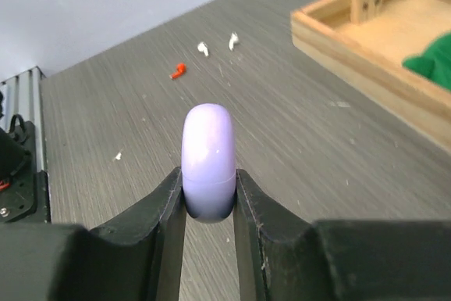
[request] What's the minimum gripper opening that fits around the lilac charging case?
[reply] 1.9 centimeters
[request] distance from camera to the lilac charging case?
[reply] 11.0 centimeters
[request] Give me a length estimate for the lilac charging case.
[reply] 4.5 centimeters
